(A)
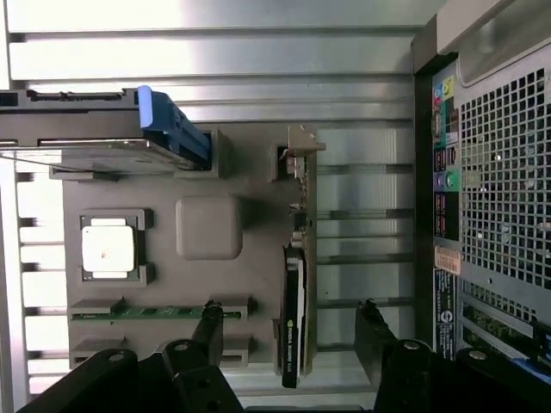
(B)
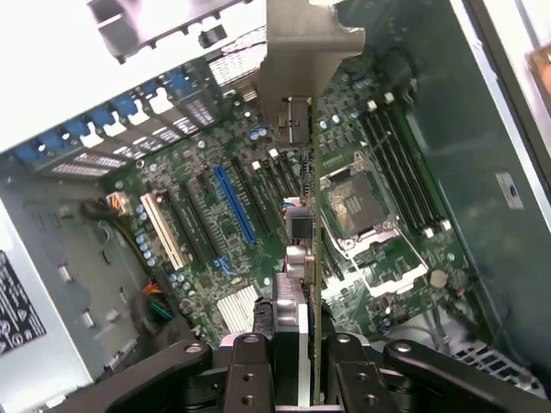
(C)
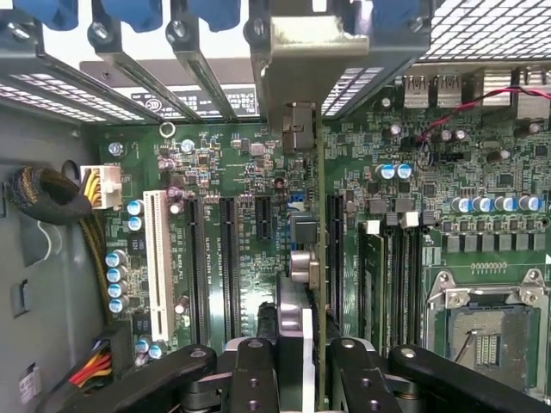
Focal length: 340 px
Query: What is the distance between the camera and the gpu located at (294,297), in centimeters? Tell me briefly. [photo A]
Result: Maybe 21.9cm.
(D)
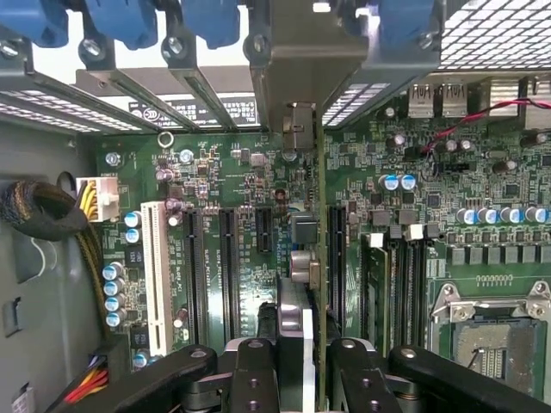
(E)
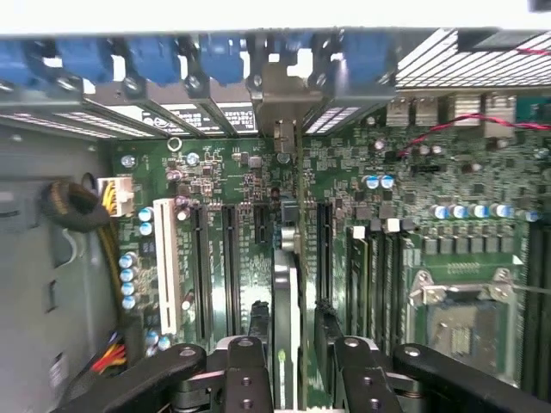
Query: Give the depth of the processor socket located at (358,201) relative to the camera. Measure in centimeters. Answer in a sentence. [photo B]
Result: It's about 36.8cm away.
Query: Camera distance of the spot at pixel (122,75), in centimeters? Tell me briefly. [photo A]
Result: Close to 29.3cm.
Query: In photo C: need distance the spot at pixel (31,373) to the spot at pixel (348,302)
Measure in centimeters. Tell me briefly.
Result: Just about 16.4cm.
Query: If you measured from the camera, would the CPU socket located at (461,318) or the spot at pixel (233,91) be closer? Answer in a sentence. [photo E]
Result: It's the spot at pixel (233,91).
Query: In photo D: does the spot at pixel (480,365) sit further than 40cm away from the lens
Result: no
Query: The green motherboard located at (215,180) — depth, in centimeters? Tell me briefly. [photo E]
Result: Roughly 22.0cm.
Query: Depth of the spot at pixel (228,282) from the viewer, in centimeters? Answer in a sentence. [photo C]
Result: That's 20.3cm.
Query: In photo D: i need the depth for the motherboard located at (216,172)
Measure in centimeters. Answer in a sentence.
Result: I'd say 19.3cm.
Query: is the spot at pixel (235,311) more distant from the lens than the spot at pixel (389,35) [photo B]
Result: yes
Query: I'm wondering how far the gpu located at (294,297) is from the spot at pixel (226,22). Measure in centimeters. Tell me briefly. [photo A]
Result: 23.7cm
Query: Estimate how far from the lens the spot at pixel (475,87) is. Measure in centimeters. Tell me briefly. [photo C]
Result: 17.3cm, roughly.
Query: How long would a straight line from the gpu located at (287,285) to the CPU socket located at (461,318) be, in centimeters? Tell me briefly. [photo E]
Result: About 15.3cm apart.
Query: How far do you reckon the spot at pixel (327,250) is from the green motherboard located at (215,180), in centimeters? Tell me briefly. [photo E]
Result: About 8.5cm, straight-line.
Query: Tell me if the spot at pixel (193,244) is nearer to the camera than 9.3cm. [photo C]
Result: no
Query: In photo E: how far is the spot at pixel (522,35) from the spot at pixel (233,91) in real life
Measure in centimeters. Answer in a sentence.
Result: That's roughly 7.9cm.
